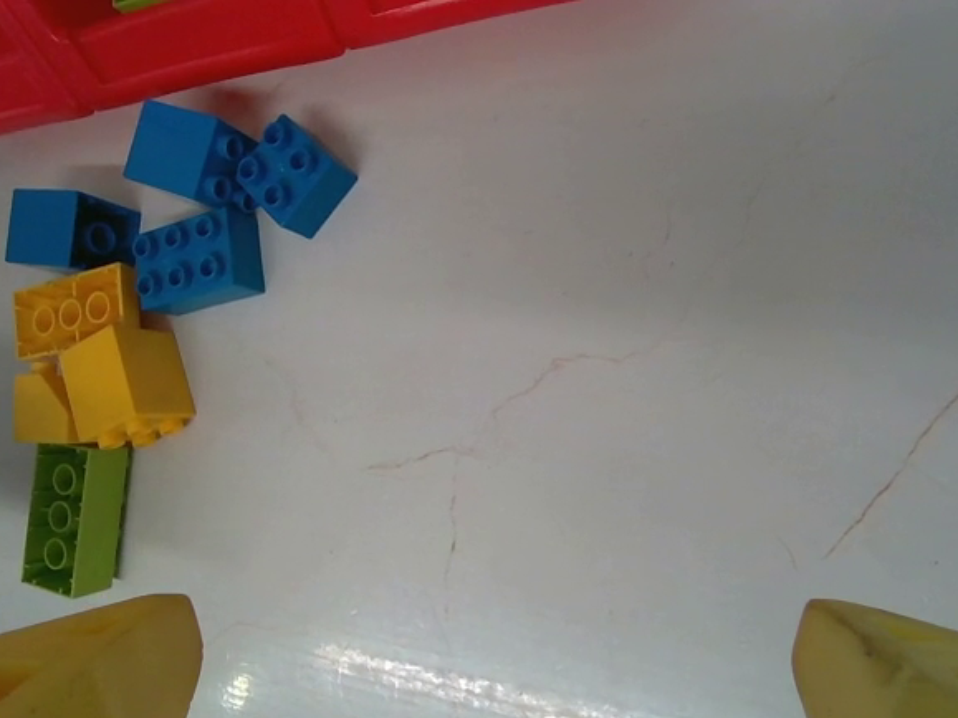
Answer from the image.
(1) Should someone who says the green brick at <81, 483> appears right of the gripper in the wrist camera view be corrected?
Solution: Yes
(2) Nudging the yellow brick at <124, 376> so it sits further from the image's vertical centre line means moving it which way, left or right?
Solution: Left
